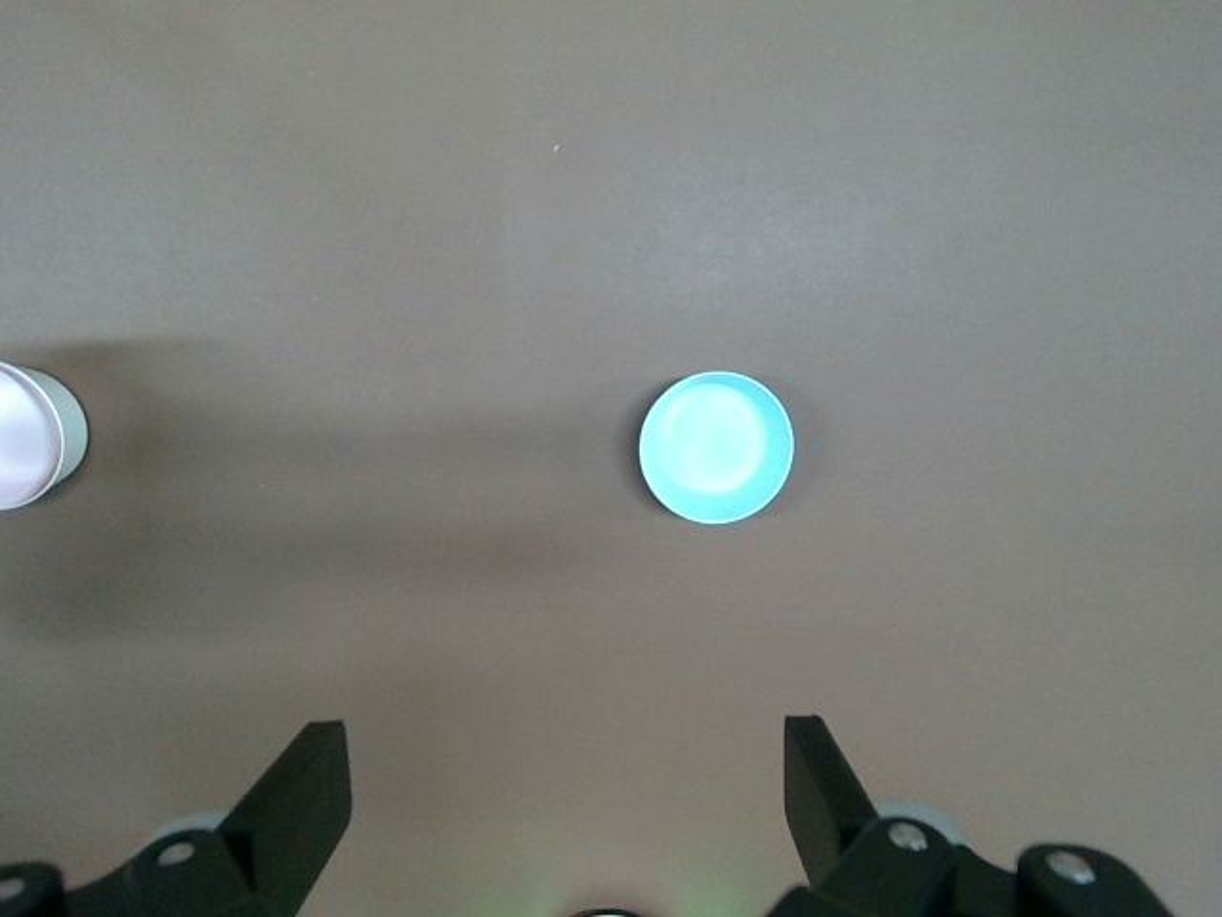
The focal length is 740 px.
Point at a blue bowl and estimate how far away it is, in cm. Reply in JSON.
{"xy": [715, 434], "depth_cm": 60.3}
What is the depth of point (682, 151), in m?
0.570
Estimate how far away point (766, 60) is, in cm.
55.6
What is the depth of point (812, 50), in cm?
55.5
